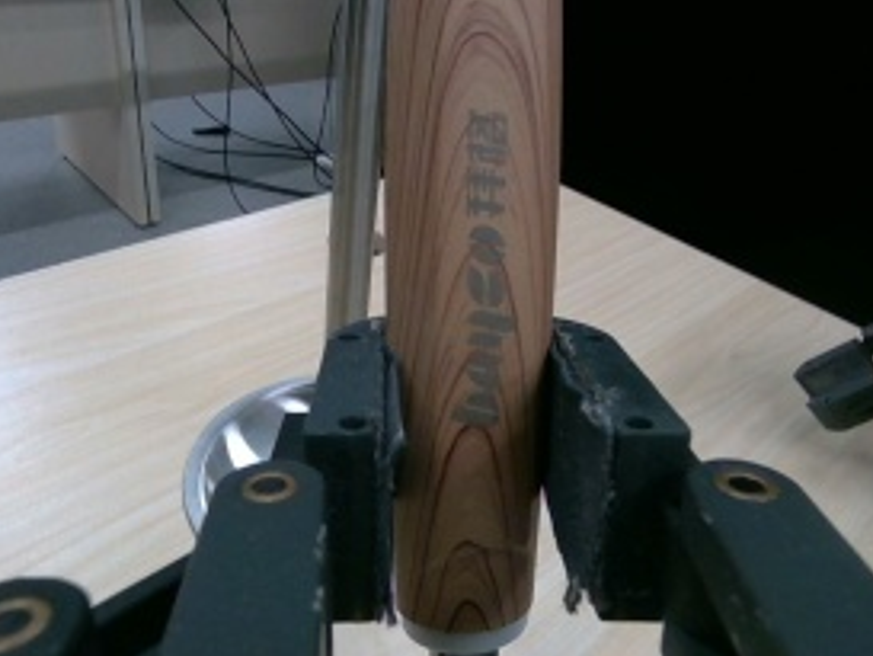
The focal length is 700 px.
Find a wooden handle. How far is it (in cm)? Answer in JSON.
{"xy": [471, 20], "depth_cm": 8.6}
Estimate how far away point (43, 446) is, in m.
0.350
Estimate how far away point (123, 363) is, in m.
0.411
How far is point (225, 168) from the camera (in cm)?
217.1
